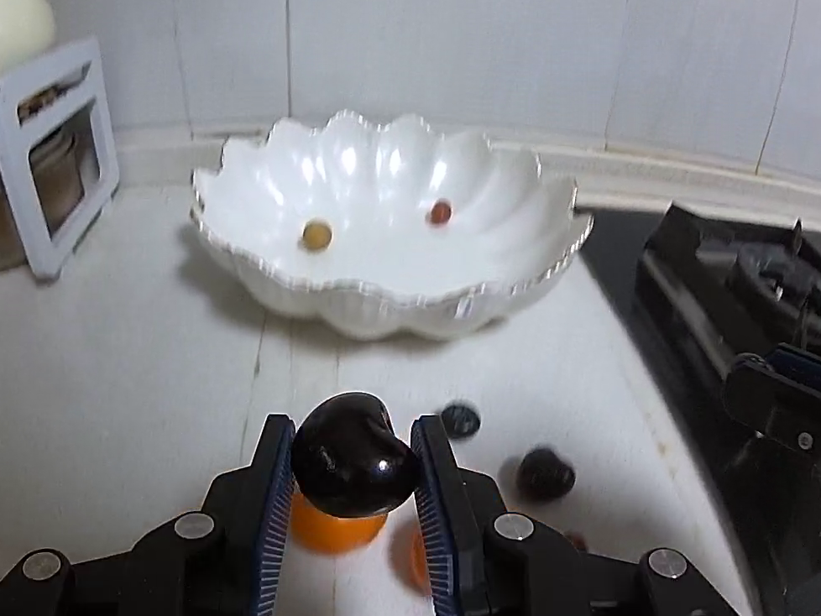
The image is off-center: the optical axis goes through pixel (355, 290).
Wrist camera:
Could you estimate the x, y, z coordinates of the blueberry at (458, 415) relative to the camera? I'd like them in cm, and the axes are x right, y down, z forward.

(5.7, 6.3, 26.5)

